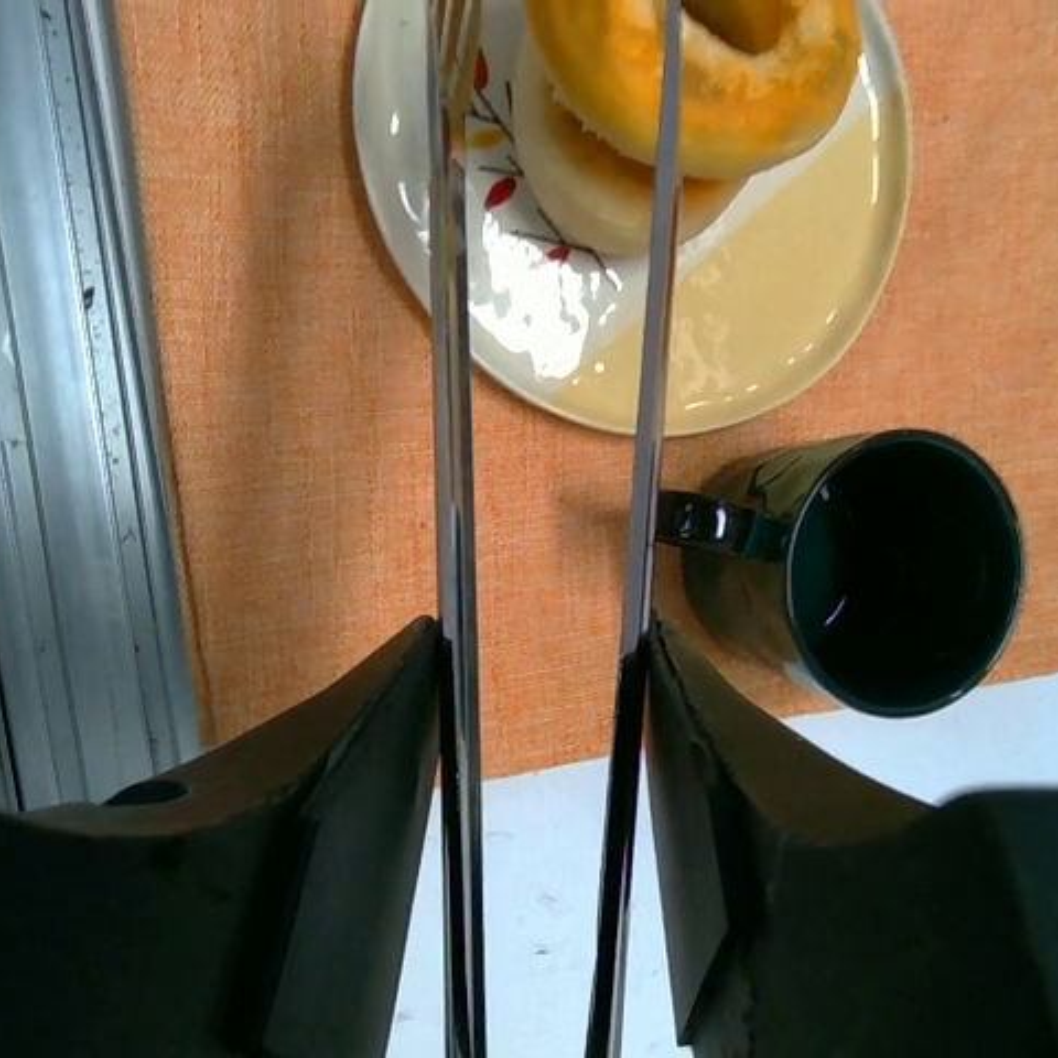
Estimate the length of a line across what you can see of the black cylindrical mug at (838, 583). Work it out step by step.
Actual size ≈ 11.0 cm
Endpoints: (698, 612), (1024, 547)
Apparent size = √((1024 − 698)² + (612 − 547)²) = 332 px
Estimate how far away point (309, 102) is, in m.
0.268
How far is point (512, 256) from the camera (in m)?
0.291
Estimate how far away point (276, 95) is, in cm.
26.4
